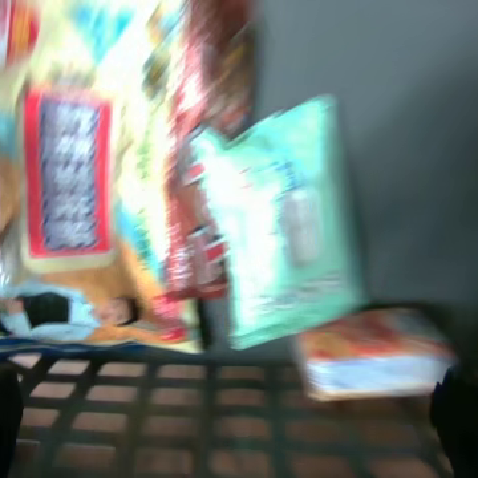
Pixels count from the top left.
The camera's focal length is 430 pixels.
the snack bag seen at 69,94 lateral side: Left.
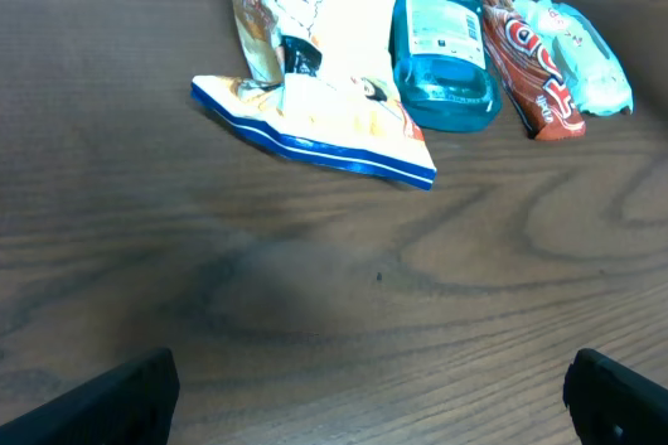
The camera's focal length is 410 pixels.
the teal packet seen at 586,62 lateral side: Right.
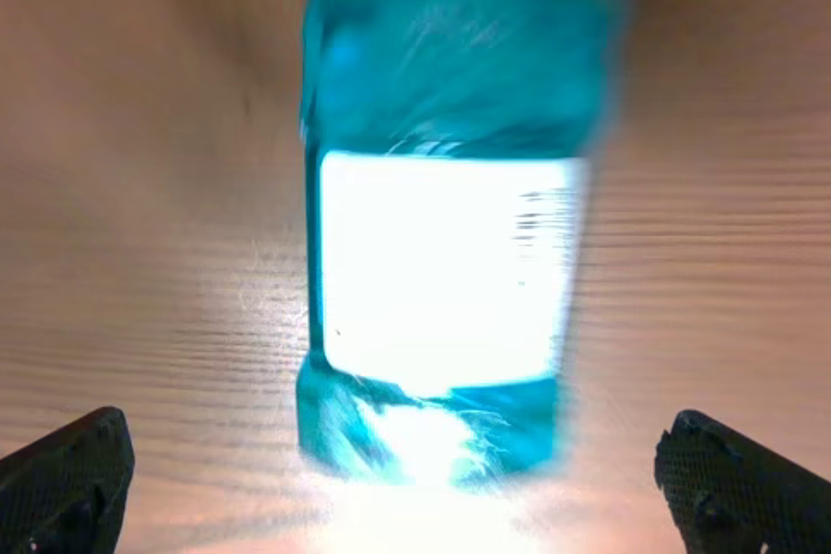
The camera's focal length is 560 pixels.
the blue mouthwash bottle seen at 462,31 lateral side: Right.
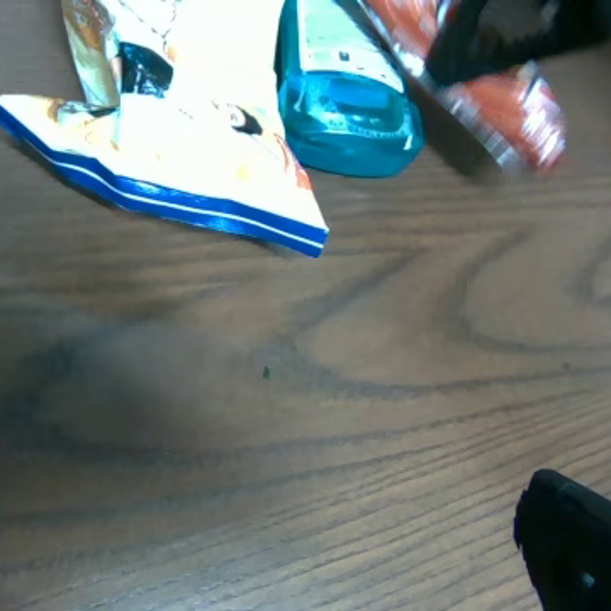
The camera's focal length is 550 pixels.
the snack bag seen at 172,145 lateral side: Left.
